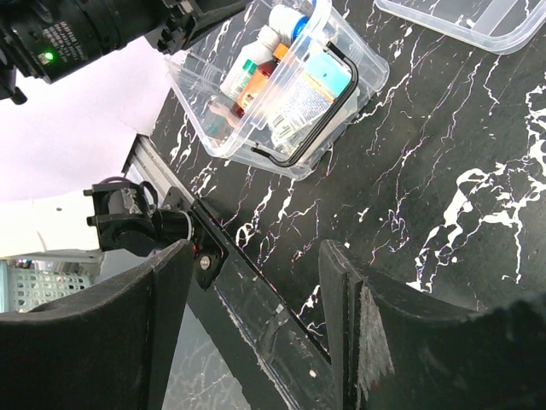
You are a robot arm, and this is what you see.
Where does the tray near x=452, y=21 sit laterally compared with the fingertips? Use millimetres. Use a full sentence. To line the gripper up with the tray near x=452, y=21, it needs to move 172 mm right.
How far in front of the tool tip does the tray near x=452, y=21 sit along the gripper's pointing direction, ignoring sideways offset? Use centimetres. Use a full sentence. Projected onto the approach axis, the distance from the fingertips to the tray near x=452, y=21 comes to 23.3 cm.
